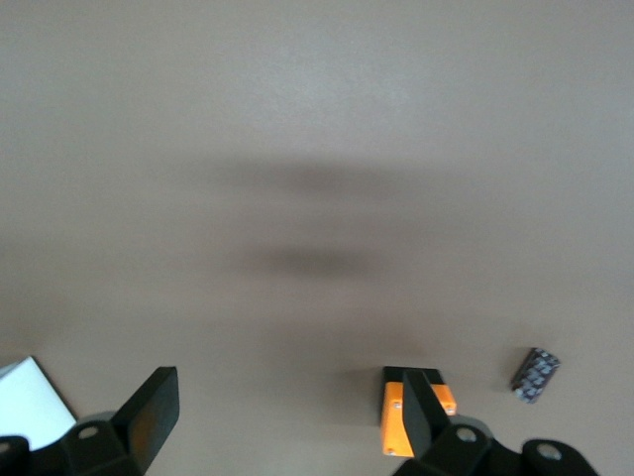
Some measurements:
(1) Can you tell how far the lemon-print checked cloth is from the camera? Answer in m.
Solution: This image doesn't seem to have a lemon-print checked cloth in it.
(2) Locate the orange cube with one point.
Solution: (393, 421)
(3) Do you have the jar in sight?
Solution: No
